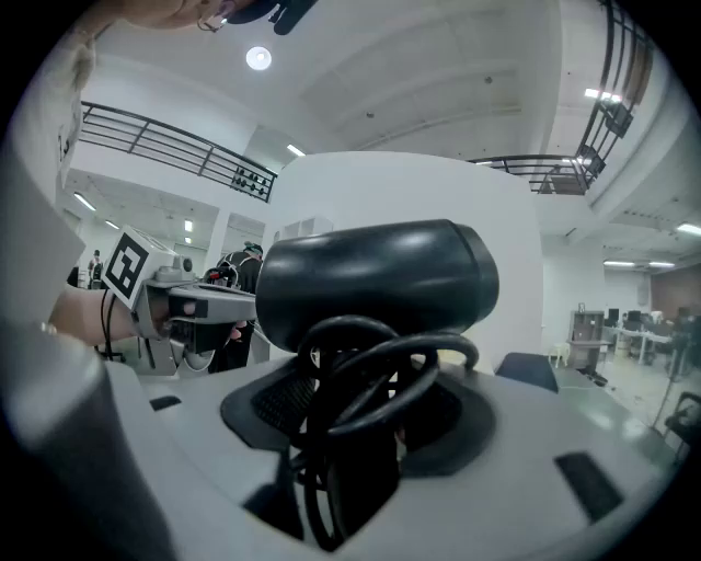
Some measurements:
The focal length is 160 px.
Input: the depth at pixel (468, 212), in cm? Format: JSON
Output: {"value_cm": 97.2}
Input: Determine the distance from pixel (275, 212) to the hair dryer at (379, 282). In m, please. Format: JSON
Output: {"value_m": 3.199}
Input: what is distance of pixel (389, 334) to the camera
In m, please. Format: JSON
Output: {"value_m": 0.081}
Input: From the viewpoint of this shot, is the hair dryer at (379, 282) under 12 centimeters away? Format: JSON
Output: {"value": true}
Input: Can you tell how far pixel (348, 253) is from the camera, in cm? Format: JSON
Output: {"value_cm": 9.3}
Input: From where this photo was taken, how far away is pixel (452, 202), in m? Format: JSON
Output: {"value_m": 1.039}
